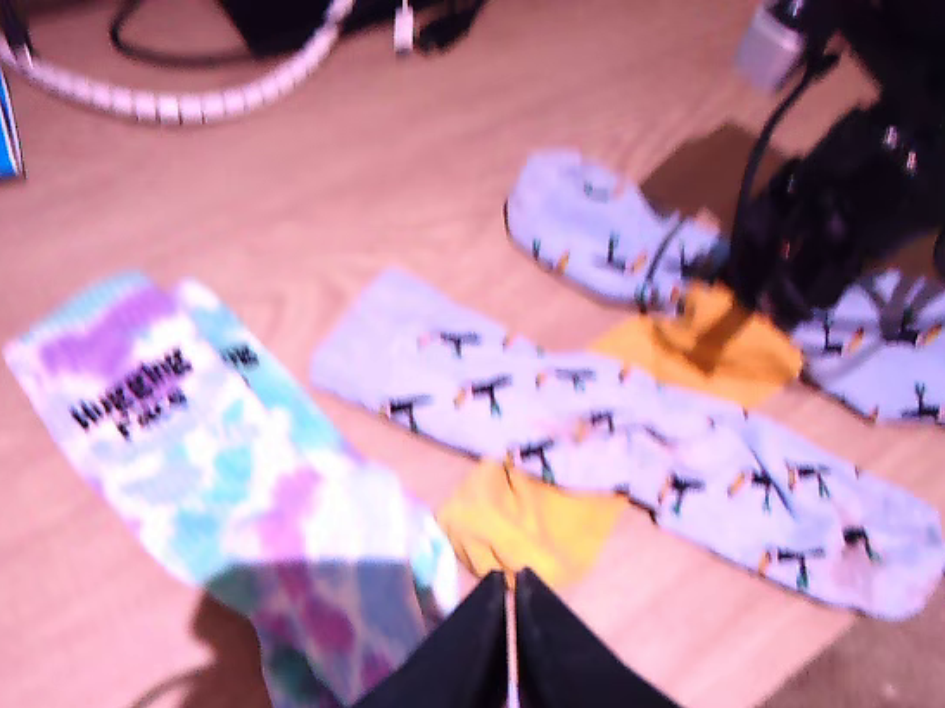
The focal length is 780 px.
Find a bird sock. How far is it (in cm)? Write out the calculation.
Pixel: (719, 475)
Edges: (341, 321), (943, 571)
Span in the image = √((943 - 341)² + (571 - 321)²) = 652 px
True span ≈ 30.3 cm
Distance = focal length × true span / span in the image = 780 × 30.3 / 652 = 36.2 cm
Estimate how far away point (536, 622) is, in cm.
10.9
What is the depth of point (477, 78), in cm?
48.7
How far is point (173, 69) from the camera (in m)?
0.46
